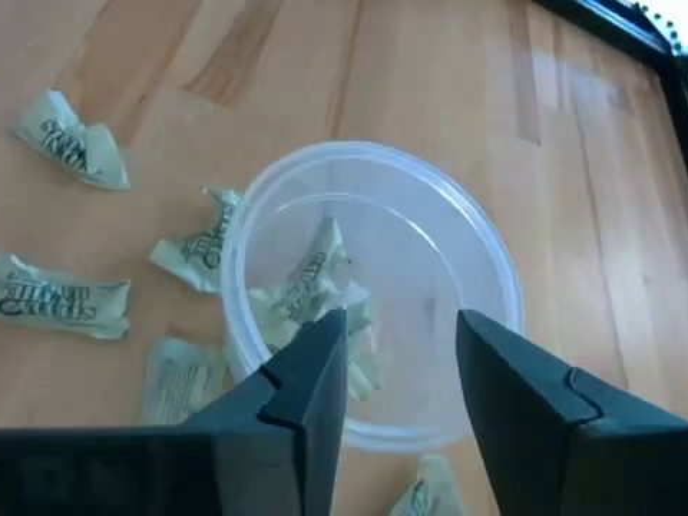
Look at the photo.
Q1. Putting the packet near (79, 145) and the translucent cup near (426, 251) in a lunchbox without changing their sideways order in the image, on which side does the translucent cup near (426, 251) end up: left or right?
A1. Right.

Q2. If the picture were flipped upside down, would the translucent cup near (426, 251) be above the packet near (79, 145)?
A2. Yes.

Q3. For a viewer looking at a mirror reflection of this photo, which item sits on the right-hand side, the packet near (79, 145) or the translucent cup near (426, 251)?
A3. The packet.

